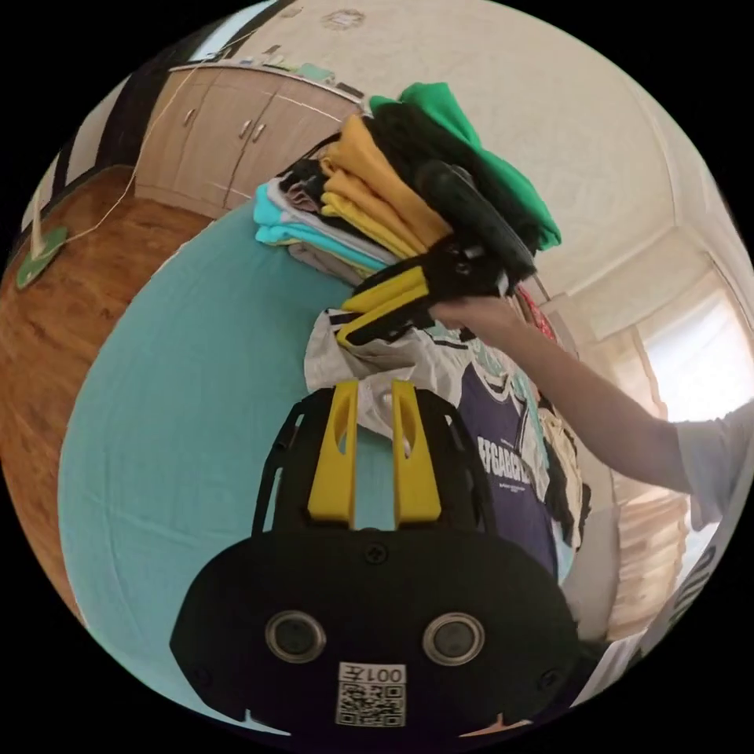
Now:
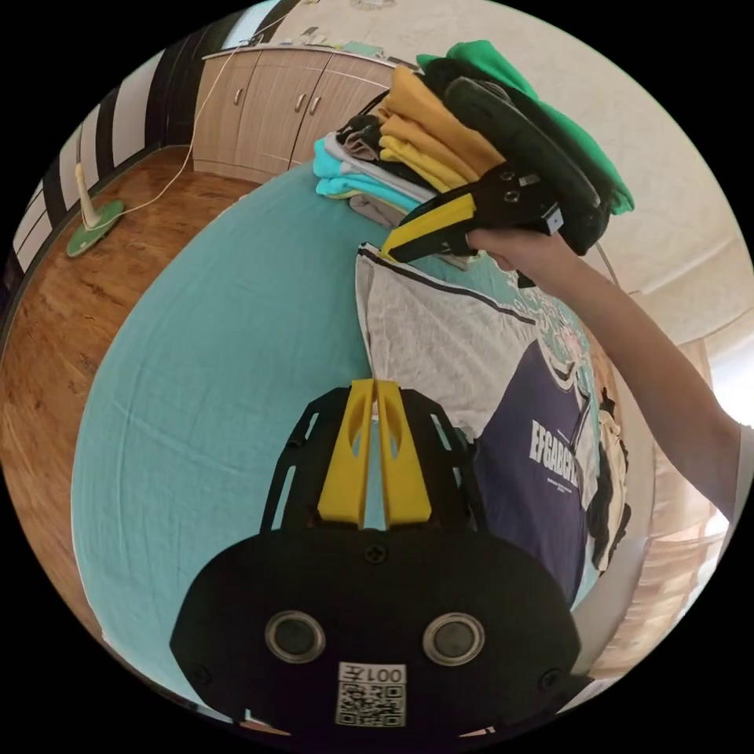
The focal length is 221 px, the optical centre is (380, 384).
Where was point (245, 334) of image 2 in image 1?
[203, 409]
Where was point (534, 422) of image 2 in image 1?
[479, 438]
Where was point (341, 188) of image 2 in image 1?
[281, 236]
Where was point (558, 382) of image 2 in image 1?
[494, 396]
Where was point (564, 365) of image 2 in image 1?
[498, 378]
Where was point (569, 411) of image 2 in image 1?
[509, 419]
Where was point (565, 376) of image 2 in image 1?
[501, 389]
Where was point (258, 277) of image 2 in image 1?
[207, 344]
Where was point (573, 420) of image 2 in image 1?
[514, 426]
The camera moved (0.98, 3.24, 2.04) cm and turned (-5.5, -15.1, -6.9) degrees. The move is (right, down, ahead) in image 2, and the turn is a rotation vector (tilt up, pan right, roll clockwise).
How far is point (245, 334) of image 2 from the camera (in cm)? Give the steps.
Match in image 1: (203, 409)
Lens distortion: too large to triangulate
Depth ≈ 17.0 cm
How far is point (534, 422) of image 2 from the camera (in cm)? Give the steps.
Match in image 1: (479, 438)
Lens distortion: too large to triangulate
Depth ≈ 32.4 cm
